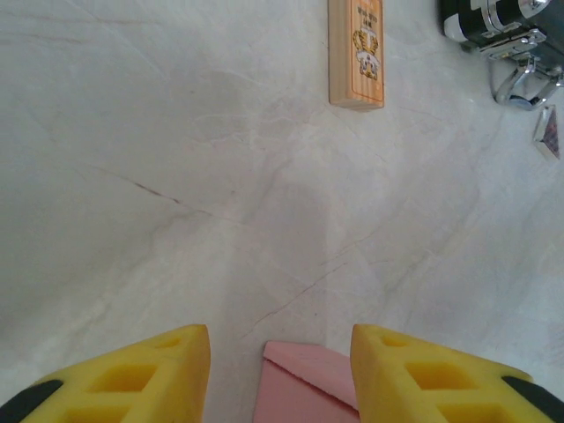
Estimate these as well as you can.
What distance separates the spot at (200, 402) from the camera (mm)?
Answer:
approximately 85 millimeters
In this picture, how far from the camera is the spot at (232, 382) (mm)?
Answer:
approximately 145 millimeters
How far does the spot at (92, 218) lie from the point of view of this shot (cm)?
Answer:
approximately 11.3 centimeters
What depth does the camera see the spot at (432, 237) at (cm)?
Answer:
approximately 24.8 centimeters
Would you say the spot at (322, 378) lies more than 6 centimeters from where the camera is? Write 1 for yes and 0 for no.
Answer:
1
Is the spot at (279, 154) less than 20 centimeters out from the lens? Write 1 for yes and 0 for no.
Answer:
1
